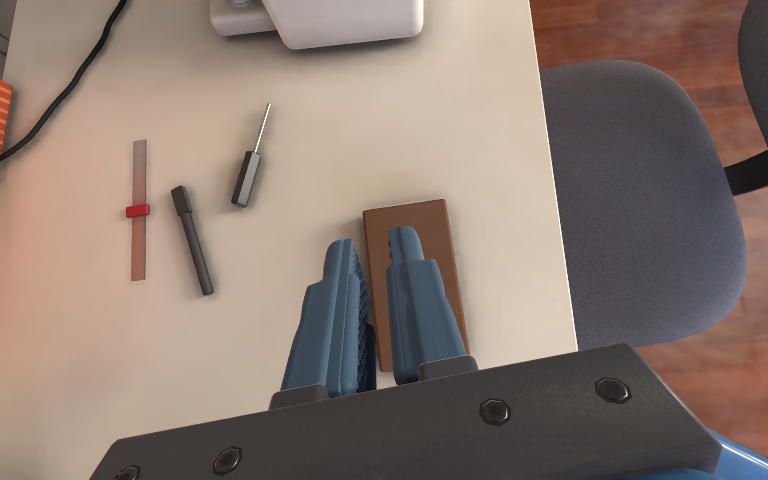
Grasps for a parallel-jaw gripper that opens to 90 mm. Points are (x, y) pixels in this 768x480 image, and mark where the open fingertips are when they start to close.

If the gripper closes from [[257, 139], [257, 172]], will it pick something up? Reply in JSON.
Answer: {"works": false, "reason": "too_narrow"}

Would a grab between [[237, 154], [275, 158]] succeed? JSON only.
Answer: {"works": true}

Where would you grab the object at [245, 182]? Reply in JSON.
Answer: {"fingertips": [[241, 153], [273, 159]]}

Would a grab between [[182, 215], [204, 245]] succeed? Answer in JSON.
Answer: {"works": false, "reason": "too_narrow"}

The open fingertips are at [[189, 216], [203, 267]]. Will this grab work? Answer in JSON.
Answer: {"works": false, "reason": "too_narrow"}

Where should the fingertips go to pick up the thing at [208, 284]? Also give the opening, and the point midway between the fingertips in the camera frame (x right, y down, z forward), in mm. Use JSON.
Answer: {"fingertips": [[181, 246], [210, 234]], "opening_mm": 31, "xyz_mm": [-184, 0, 363]}

